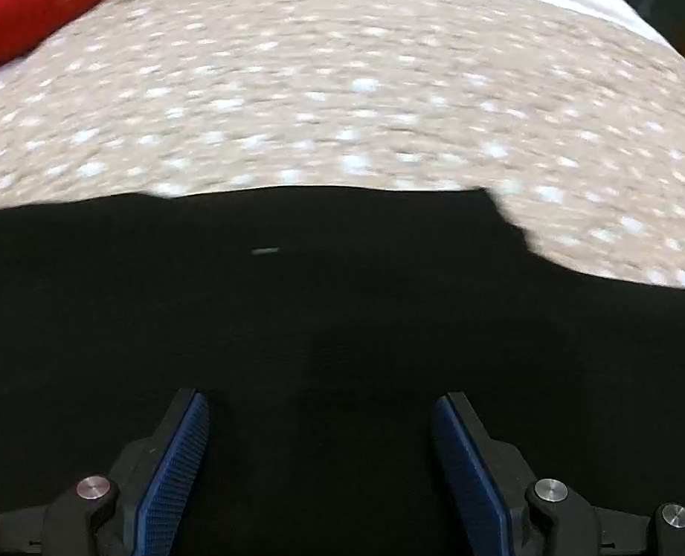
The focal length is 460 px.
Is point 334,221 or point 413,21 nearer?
point 334,221

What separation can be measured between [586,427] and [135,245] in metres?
0.183

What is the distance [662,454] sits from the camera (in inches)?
5.41

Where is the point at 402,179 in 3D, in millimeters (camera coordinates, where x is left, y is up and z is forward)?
(-31, 51, 231)

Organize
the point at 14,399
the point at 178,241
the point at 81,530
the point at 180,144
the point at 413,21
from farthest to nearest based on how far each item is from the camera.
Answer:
the point at 413,21
the point at 180,144
the point at 178,241
the point at 14,399
the point at 81,530

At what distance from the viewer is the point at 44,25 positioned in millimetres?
339

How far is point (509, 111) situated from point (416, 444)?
0.251m

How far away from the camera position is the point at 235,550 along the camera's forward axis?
0.111 metres

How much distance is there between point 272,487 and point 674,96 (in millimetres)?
507

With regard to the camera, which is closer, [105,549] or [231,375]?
[105,549]

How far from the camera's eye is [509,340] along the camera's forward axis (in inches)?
6.20

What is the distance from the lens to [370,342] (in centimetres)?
15.2

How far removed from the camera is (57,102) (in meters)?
0.268

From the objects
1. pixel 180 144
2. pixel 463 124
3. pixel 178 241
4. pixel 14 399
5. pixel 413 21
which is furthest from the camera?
pixel 413 21

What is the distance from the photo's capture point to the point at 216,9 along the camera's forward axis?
38.7 cm

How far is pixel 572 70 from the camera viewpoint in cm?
35.4

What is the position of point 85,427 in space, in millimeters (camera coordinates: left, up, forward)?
(82, -48, 124)

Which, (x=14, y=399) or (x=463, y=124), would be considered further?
(x=463, y=124)

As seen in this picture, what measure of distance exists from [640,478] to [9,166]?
355 millimetres

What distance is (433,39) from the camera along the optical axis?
0.346 m

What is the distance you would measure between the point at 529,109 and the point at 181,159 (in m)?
0.240

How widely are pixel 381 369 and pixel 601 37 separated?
1.707ft

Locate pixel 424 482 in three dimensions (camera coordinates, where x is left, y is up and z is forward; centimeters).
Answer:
(-2.5, -6.1, 12.5)
